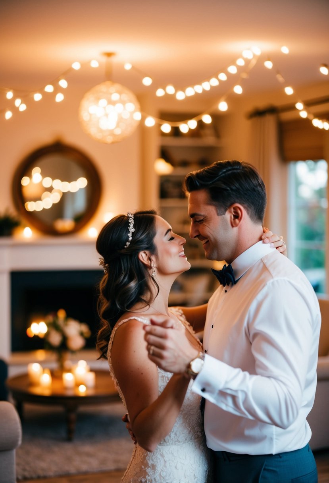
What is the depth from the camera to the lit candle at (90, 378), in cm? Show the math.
Edge pixels: (89, 371), (89, 388)
Physical span across the view ≈ 13.3 cm
Span in the image = 388 − 371 = 17 px
Focal length ≈ 570 px
Depth = focal length × physical span ÷ span in the image = 570 × 13.3 ÷ 17 = 445.9 cm
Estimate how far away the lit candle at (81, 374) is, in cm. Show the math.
Edge pixels: (77, 366), (77, 385)
Physical span across the view ≈ 15.4 cm
Span in the image = 385 − 366 = 19 px
Depth = focal length × physical span ÷ span in the image = 570 × 15.4 ÷ 19 = 462.0 cm
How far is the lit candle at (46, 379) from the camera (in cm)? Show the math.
Edge pixels: (46, 369), (45, 387)
Physical span across the view ≈ 14.0 cm
Span in the image = √((46 − 45)² + (387 − 369)²) = 18 px
Depth = focal length × physical span ÷ span in the image = 570 × 14.0 ÷ 18 = 443.3 cm
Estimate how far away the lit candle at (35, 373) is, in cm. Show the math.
Edge pixels: (35, 362), (35, 384)
Physical span across the view ≈ 17.5 cm
Span in the image = 384 − 362 = 22 px
Depth = focal length × physical span ÷ span in the image = 570 × 17.5 ÷ 22 = 453.4 cm
